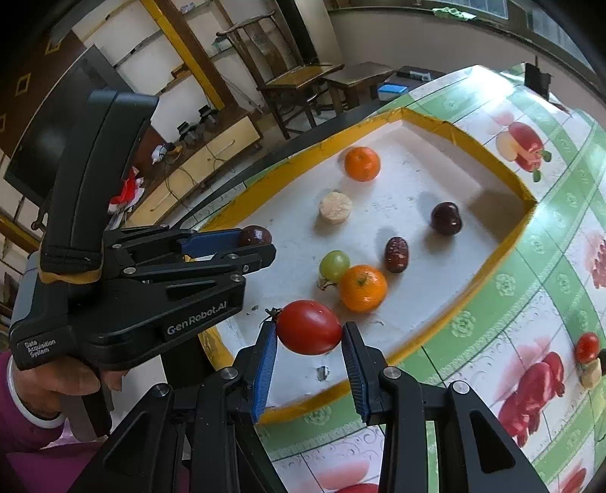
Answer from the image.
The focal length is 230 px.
Q1. What's farther from the viewpoint: the spot at (292, 261) or the spot at (130, 339)?
A1. The spot at (292, 261).

Q2. How far is the spot at (112, 283) from where the picture was taken in centimetres?
A2. 7.7 cm.

Q3. What's the z-distance of the spot at (169, 361) from the camera in centimetres?
A3. 21.4 cm.

Q4. Tell me the depth offset from the spot at (401, 180) to the spot at (271, 74). Give it in centimetres.
A4. 96.8 cm.

Q5. how far away is the spot at (330, 300) from the camera in this shot
Give it in centimetres.
A5. 19.3 cm.

Q6. distance from the spot at (130, 339) to the spot at (401, 180) in centimetres?
A6. 24.7 cm.

